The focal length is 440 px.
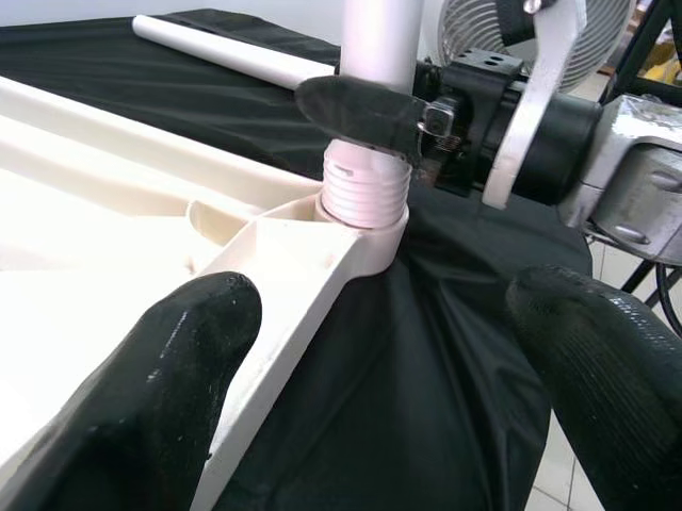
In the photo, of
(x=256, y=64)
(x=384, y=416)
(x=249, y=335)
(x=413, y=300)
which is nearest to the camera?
(x=249, y=335)

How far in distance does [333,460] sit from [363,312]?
77 mm

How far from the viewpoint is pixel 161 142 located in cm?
27.0

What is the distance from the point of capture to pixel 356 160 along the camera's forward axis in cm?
20.6

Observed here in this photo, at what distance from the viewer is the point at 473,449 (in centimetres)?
17.8

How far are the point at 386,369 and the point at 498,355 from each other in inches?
2.34

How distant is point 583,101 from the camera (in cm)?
16.1

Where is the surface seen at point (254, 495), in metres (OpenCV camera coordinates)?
(-0.031, 0.087, 0.153)

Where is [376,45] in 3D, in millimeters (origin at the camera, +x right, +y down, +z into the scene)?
(14, -83, 173)

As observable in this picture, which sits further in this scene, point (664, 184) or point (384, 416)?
point (384, 416)

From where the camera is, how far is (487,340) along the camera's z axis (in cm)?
21.9

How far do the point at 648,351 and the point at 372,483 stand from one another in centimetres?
12.5

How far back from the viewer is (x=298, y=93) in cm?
19.3

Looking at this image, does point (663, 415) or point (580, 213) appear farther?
point (580, 213)

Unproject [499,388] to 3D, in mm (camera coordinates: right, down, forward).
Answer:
(73, 64, 201)

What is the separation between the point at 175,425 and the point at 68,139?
0.954 ft

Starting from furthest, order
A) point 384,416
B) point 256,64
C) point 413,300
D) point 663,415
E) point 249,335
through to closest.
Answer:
point 256,64, point 413,300, point 384,416, point 249,335, point 663,415

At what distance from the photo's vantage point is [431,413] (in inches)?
7.23

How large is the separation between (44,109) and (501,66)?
284mm

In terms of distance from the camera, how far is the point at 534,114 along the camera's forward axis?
0.155 m

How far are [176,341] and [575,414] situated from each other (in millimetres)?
68

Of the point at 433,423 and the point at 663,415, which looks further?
the point at 433,423

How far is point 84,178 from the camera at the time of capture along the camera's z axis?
258 mm
